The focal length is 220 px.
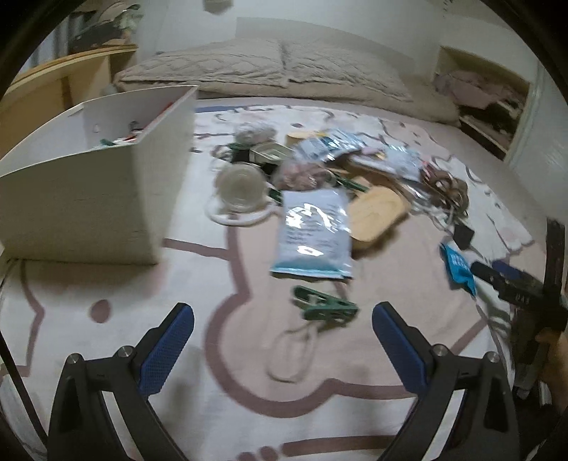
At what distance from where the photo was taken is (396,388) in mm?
114

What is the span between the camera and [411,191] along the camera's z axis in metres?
0.256

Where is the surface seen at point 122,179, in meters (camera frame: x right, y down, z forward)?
(-0.104, -0.042, 0.110)

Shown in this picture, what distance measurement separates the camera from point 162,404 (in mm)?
93

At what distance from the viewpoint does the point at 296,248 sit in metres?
0.187

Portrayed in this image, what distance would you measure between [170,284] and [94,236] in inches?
3.23

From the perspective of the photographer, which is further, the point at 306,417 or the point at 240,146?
the point at 240,146

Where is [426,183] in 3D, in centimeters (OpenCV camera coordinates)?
(21.8, -9.0, 26.9)

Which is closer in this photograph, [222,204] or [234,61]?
[222,204]

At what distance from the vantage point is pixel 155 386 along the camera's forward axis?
61 mm

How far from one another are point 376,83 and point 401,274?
1.025 m

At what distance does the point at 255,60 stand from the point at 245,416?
39.42 inches

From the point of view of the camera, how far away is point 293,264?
0.182 metres

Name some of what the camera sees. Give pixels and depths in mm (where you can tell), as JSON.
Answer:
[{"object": "white box", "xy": [89, 199]}, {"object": "green clip", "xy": [325, 307], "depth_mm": 147}]

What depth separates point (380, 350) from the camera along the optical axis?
0.446 feet

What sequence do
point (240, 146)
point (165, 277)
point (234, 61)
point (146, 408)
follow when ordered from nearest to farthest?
1. point (146, 408)
2. point (165, 277)
3. point (240, 146)
4. point (234, 61)

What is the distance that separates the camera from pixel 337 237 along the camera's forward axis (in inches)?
7.41

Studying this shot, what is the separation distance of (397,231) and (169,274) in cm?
24.3
